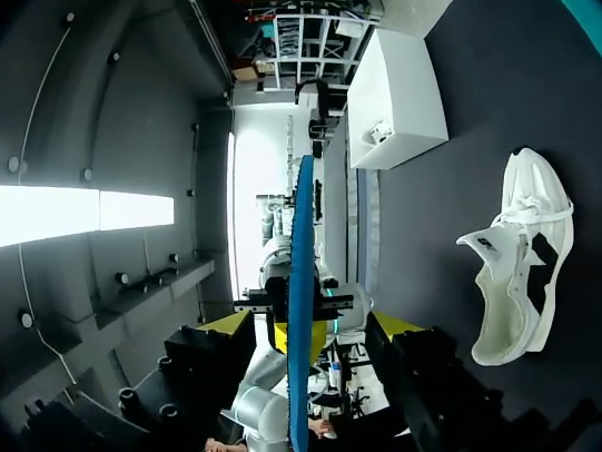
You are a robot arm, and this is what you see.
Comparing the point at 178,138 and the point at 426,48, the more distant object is the point at 178,138.
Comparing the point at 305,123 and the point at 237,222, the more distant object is the point at 237,222.
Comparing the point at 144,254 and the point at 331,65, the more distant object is the point at 331,65.
